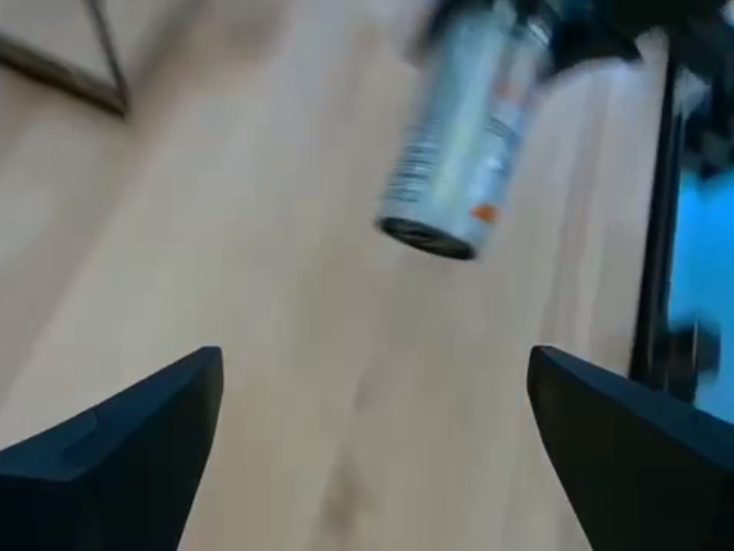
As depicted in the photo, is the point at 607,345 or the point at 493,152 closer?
the point at 493,152

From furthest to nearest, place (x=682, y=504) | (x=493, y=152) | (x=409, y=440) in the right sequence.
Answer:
1. (x=409, y=440)
2. (x=493, y=152)
3. (x=682, y=504)

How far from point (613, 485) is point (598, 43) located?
0.769 feet

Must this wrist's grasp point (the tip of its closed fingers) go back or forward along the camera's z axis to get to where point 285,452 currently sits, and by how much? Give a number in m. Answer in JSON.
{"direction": "forward", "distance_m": 0.251}

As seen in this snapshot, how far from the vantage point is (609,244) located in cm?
50.8

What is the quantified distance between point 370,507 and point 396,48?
0.432 meters

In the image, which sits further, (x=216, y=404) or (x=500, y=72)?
(x=500, y=72)

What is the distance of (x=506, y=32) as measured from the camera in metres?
0.240

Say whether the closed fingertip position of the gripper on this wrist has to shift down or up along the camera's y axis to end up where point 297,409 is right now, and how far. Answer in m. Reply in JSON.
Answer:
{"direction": "down", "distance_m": 0.082}

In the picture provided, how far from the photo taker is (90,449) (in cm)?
5.9

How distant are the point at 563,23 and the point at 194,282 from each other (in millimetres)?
296

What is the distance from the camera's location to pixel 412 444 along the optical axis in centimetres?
39.0

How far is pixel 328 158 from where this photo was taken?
45.0 centimetres

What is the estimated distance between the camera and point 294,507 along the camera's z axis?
351 mm

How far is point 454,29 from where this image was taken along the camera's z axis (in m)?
0.244

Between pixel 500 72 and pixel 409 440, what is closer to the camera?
pixel 500 72

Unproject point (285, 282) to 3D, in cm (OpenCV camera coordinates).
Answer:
(-6.8, 0.6, 40.2)

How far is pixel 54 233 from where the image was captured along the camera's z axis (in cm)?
36.1

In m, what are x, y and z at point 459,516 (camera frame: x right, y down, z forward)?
(0.070, 0.185, 0.383)

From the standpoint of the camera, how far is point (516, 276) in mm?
465

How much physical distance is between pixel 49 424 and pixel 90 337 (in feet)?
0.213

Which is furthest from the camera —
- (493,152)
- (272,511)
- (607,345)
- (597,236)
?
(597,236)

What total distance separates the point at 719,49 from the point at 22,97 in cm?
47.4

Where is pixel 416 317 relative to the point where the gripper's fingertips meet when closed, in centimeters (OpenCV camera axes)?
(4.0, 1.5, 31.5)

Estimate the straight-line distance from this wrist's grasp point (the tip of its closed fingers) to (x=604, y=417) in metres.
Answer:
0.047

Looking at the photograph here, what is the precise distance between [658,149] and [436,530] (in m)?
0.469

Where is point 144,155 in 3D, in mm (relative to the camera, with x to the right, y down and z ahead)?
(-187, -101, 401)
